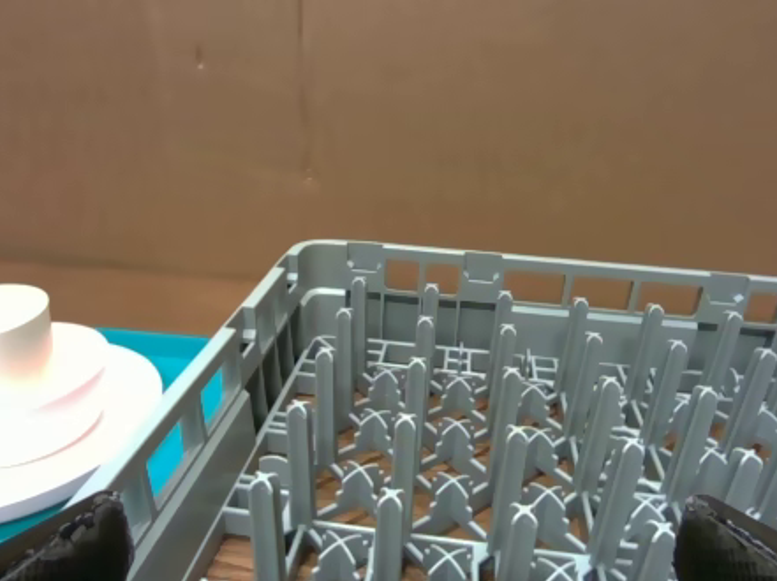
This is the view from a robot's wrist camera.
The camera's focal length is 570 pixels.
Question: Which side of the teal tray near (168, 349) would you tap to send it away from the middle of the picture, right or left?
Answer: right

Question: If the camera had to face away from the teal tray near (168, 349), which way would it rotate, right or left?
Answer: right

